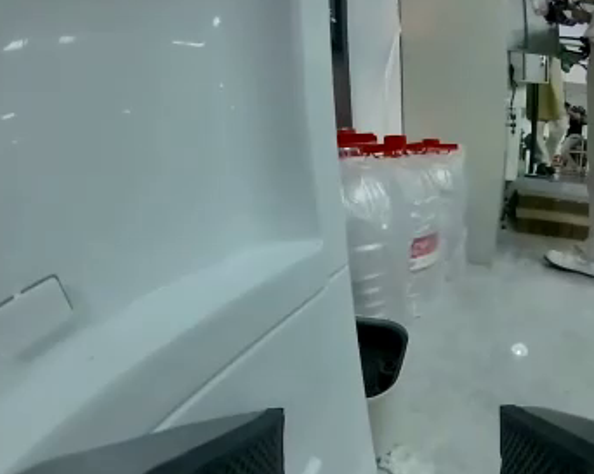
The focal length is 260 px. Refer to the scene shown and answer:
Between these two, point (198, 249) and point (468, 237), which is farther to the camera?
point (468, 237)

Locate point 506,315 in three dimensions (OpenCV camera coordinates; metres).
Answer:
(0.605, 0.221, 0.578)

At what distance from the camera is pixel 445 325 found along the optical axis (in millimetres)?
614

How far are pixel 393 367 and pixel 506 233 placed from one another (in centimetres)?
140.3

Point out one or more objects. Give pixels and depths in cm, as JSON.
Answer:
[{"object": "door", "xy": [310, 414], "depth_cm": 13.6}]

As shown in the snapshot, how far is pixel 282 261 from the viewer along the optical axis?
129mm

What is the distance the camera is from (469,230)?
0.918m

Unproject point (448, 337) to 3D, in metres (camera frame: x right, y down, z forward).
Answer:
(0.385, 0.262, 0.566)

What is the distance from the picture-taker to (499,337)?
1.654 ft

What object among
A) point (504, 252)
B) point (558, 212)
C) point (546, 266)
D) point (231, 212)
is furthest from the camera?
point (558, 212)

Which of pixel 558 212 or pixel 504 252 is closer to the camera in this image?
pixel 504 252

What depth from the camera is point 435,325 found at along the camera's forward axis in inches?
24.62

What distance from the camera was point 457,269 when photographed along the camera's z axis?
85.8 centimetres

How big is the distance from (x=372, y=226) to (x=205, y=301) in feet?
1.226

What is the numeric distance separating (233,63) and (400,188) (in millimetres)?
498

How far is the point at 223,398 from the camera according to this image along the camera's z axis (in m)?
0.095

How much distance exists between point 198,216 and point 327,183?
6.5 cm

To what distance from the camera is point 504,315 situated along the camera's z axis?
0.580 metres
